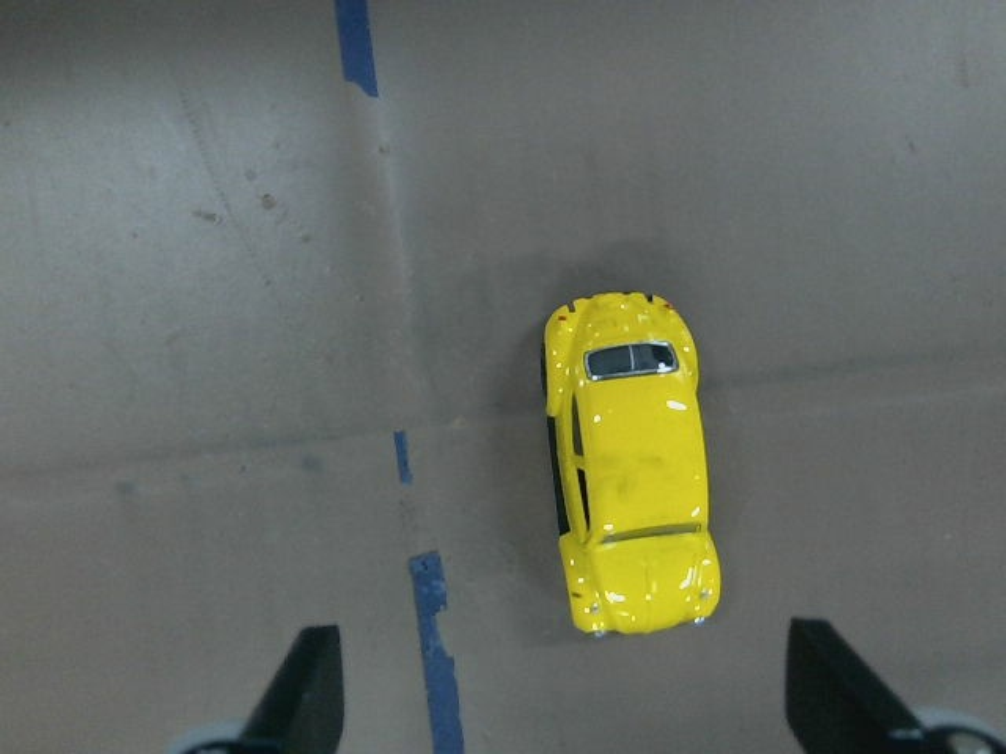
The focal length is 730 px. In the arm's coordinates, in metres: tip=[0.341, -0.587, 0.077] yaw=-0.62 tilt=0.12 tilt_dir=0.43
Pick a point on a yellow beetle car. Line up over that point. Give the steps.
Yellow beetle car: at (631, 464)
Going straight down, the gripper lands at: (529, 554)
Gap right in the image ≈ 0.026 m
Gap up in the image ≈ 0.034 m
Image right, in the arm's axes = (cos(yaw), sin(yaw)) = (cos(-0.62), sin(-0.62)) = (0.814, -0.581)
Image up, in the arm's axes = (-sin(yaw), cos(yaw)) = (0.581, 0.814)
Move = gap right * image right + gap up * image up = 0.026 * (0.814, -0.581) + 0.034 * (0.581, 0.814) = (0.041, 0.013) m
New position = tip + move = (0.341, -0.587) + (0.041, 0.013) = (0.382, -0.574) m
Length of the move = sqrt(0.041^2 + 0.013^2) = 0.043 m
Lined up before the move (within 0.02 m)? 0.043 >= 0.02, so no
